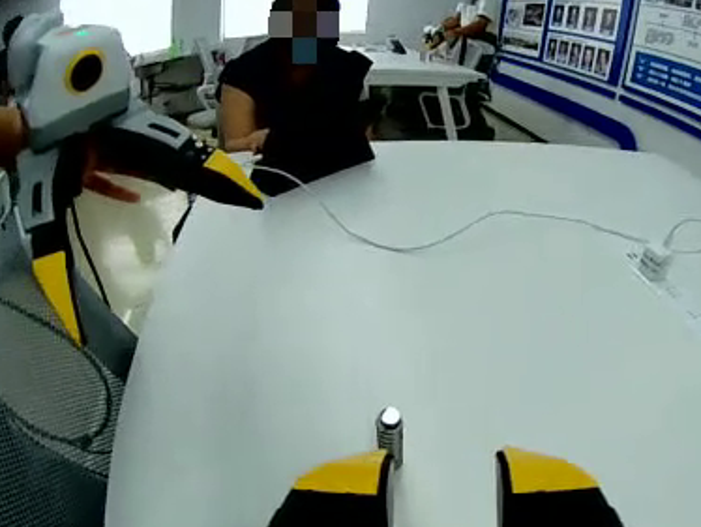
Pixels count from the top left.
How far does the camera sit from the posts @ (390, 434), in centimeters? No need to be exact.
It's roughly 21 cm from the lens.
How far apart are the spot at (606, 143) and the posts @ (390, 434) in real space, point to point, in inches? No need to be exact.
Roughly 123 in.
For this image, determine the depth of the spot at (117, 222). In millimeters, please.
It's about 2358 mm away.
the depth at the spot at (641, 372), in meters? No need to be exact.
It's about 0.28 m away.
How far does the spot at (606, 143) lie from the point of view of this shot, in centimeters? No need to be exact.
Somewhere near 246 cm.
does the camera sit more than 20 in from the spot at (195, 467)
No.
